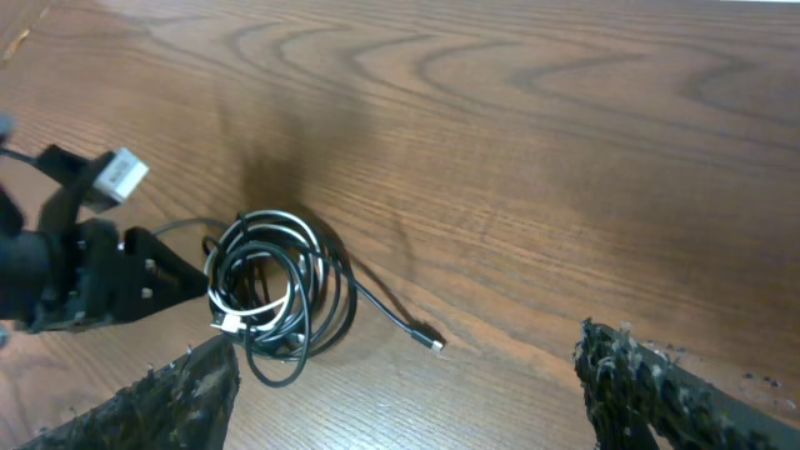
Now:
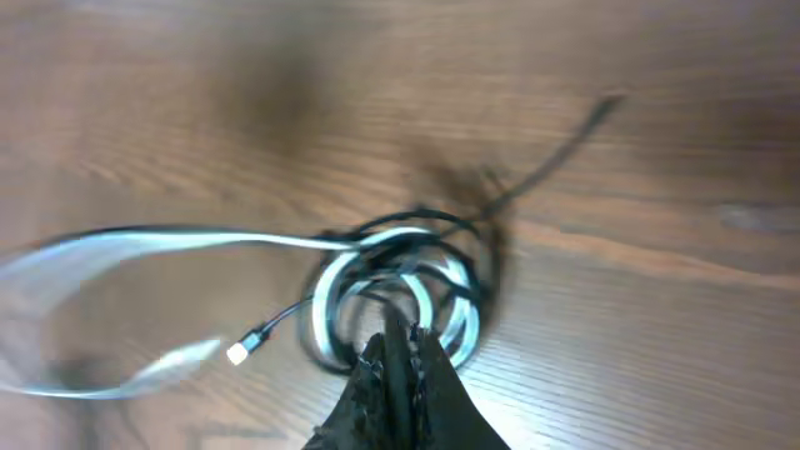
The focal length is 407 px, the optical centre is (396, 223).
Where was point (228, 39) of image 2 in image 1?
[259, 101]
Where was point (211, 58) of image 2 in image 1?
[240, 112]
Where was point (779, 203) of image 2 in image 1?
[691, 352]
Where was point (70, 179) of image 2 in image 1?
hidden
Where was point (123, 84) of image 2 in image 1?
[154, 114]
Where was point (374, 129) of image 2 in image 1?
[367, 209]
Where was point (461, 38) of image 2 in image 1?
[457, 151]
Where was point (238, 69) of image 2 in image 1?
[261, 128]
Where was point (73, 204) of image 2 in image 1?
hidden
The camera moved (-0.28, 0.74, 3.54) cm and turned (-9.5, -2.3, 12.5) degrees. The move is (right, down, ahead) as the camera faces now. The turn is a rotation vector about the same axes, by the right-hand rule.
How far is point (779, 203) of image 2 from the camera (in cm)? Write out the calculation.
Same point in image 1: (691, 352)
Lens distortion: small
With the camera's turn undone = (691, 352) rotated by (9.5, 2.3, -12.5) degrees = (723, 216)
Parallax in x = 723 - 779 = -56 px
Pixels from centre = 723 - 396 = 327 px
Depth = (focal length * move right - pixels from centre * move ahead) / parallax = (407 * (-0.28) - 327 * 3.54) / (-56) = (-113.96 - 1157.58) / (-56) = -1271.54 / (-56) = 22.7 cm
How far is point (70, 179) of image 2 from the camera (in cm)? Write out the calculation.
Same point in image 1: hidden, so can't triangulate
Depth ~ 50.1 cm
